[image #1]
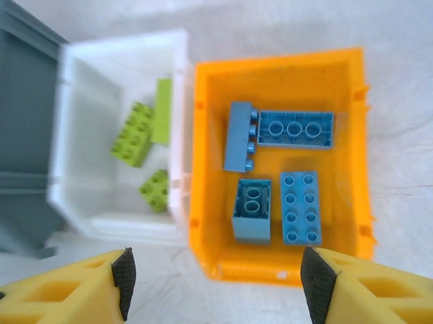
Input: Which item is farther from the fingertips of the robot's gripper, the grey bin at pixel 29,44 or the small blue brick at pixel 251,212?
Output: the grey bin
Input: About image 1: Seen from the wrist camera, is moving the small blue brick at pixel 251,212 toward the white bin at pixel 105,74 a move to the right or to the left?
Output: left
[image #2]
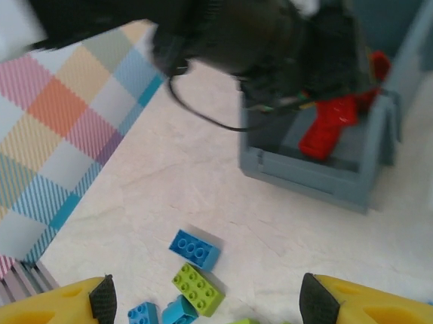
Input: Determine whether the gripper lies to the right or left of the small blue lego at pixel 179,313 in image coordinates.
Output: right
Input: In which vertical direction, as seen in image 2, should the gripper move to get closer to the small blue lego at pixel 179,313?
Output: down
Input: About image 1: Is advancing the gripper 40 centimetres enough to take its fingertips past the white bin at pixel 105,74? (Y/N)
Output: Y
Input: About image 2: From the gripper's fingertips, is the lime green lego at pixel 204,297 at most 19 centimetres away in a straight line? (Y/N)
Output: N
